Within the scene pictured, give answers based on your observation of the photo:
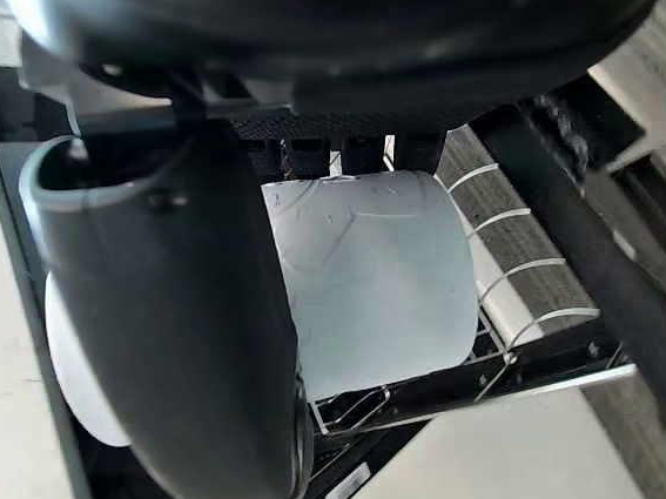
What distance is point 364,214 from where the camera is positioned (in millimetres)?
101

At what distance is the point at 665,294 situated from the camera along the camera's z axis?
114 millimetres

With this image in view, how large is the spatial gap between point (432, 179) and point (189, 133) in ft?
0.28

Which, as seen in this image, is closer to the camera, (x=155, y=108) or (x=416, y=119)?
(x=155, y=108)

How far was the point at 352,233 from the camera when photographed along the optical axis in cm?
9.9

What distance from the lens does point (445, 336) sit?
0.10m

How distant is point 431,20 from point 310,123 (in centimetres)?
4.0

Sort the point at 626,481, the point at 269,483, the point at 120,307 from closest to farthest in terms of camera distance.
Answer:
1. the point at 120,307
2. the point at 269,483
3. the point at 626,481

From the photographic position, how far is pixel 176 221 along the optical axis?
4.8cm

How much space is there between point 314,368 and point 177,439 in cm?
4.2

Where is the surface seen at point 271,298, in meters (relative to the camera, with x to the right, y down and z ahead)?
(-0.011, 0.009, 0.066)

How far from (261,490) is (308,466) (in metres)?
0.02

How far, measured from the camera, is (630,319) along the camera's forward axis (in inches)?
4.71

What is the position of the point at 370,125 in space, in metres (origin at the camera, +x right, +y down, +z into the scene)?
(0.009, -0.030, 0.085)

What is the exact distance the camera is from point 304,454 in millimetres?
82

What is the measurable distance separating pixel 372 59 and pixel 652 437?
0.86 m

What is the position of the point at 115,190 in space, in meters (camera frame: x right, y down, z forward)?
(-0.027, -0.007, 0.044)

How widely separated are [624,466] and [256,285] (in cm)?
89.0

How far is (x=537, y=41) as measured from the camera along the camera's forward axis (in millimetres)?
46

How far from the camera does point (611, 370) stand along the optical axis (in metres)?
0.21

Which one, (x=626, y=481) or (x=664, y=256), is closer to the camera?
(x=664, y=256)

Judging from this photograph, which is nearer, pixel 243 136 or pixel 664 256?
pixel 243 136

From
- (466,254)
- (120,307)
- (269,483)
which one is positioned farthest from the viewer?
(466,254)
